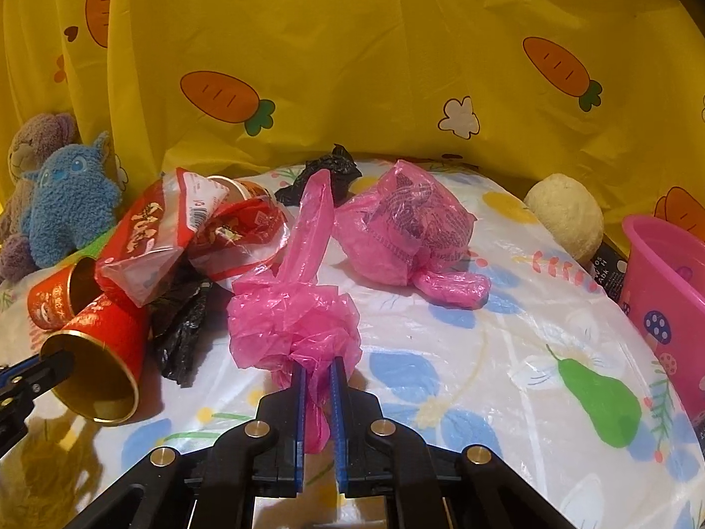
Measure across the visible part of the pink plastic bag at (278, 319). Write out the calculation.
True span ≈ 5.4 cm
Edges: (229, 330), (353, 304)
Span in pixels = √((353 − 229)² + (330 − 304)²) = 127 px
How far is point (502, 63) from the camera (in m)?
0.31
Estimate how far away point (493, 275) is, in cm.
24.1
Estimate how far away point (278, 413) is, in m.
0.09
